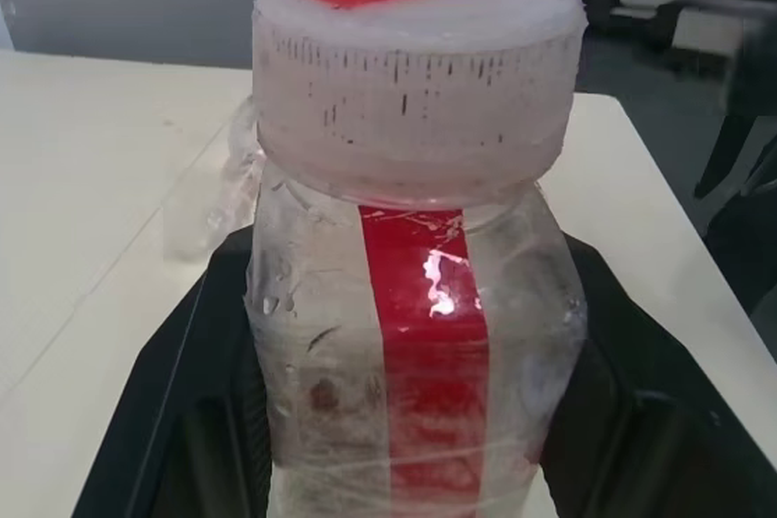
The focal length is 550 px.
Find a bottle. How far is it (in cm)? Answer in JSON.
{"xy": [415, 300], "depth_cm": 5.9}
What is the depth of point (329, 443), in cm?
6.6
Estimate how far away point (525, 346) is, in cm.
5.9
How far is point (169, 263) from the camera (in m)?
0.36
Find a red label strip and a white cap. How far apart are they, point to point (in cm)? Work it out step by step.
Red label strip: at (433, 323), depth ≈ 5.8 cm
White cap: at (427, 99), depth ≈ 5.4 cm
Difference across the image ≈ 2.3 cm
Depth difference = 5.8 − 5.4 = 0.4 cm
Total distance = √(difference across the image² + depth difference²) = √(2.3² + 0.4²) = 2.3 cm
